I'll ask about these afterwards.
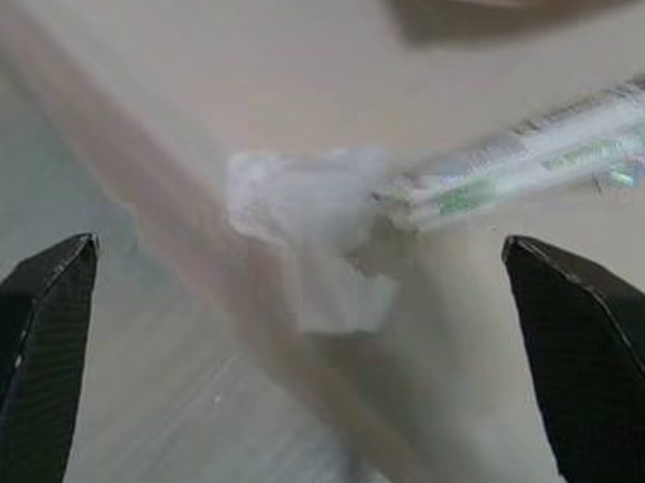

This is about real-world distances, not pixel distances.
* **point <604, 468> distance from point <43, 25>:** 0.347m
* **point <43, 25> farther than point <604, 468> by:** 0.261m
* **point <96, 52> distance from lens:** 0.339m
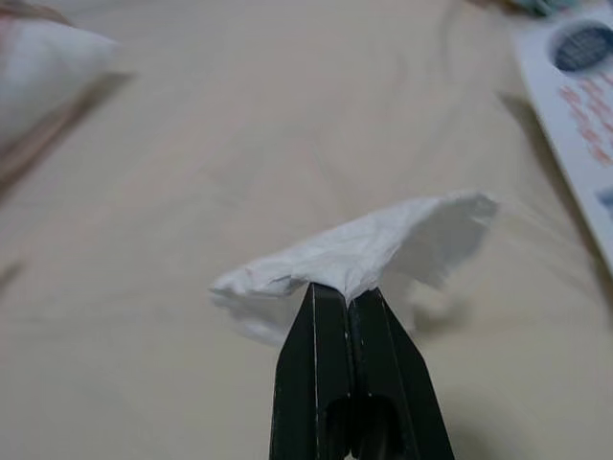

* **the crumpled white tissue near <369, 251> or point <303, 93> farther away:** point <303, 93>
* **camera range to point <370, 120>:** 0.335m
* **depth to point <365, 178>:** 0.283m
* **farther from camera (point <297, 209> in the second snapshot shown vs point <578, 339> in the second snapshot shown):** point <297, 209> in the second snapshot shown
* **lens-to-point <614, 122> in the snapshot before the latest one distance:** 0.280m
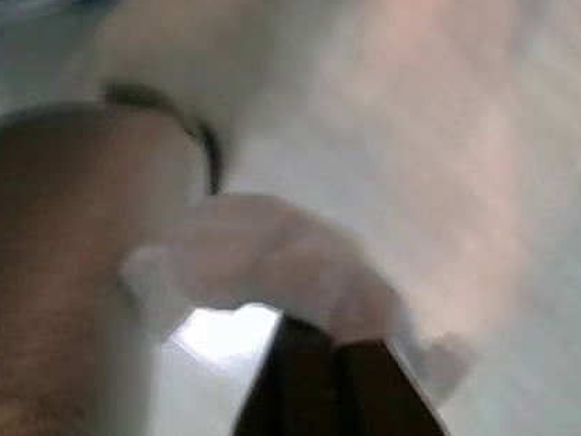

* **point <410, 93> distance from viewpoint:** 0.523m
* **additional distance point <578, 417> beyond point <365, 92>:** 0.082m
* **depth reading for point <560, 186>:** 0.553m
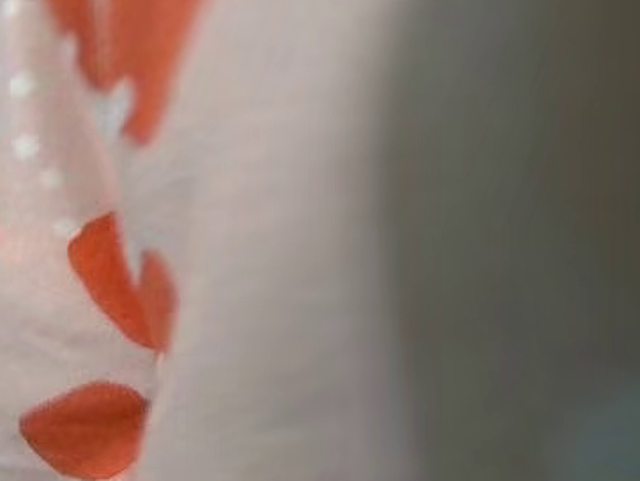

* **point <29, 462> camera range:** 0.106m
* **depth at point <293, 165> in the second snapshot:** 0.316m
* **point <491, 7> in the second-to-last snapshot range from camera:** 0.514m
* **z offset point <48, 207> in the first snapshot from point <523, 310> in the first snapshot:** 0.699m
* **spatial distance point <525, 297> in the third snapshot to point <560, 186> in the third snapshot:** 0.113m
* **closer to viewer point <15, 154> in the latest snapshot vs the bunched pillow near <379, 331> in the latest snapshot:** the bunched pillow near <379, 331> in the latest snapshot
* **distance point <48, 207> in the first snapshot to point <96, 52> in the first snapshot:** 0.521m
